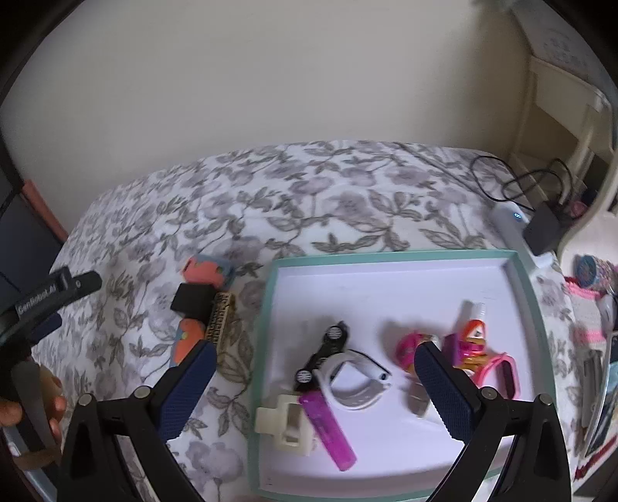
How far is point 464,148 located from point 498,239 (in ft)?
0.877

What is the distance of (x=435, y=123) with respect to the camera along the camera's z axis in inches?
15.28

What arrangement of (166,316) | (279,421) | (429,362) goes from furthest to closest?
(166,316) → (279,421) → (429,362)

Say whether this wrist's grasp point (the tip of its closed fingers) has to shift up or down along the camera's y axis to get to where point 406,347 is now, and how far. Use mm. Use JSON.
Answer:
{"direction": "down", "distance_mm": 24}

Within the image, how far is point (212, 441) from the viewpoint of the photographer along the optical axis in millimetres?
179

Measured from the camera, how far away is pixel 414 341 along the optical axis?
0.573ft

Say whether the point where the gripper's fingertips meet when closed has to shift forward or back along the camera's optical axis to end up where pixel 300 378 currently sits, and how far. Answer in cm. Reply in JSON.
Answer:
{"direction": "forward", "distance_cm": 4.6}

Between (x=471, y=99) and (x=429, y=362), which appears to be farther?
(x=471, y=99)

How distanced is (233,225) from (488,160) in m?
0.516

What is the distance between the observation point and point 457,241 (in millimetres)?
267

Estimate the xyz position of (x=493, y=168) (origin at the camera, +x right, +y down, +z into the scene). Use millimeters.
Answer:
(369, -213, 348)

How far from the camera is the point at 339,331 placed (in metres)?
0.193

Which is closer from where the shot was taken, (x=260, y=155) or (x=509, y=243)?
(x=509, y=243)

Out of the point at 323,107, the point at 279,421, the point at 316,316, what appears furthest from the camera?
the point at 323,107

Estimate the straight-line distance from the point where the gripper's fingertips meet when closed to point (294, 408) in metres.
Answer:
0.085

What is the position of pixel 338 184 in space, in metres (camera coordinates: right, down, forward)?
(0.040, -0.138, 0.352)

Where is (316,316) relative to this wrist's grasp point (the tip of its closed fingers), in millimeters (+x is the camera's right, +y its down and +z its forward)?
(3, 9, 110)

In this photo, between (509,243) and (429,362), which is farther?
(509,243)

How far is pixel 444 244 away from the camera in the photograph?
268 millimetres

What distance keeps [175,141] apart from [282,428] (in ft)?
2.137

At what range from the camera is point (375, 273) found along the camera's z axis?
256 mm

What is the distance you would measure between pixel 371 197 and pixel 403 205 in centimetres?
4.8

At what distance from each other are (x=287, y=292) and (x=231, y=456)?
18.7cm

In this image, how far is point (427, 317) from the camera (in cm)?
22.0

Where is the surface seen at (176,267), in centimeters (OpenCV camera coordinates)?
(-20.2, -0.7, 31.1)

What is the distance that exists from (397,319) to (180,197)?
45.2 centimetres

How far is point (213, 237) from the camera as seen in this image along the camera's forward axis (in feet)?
1.083
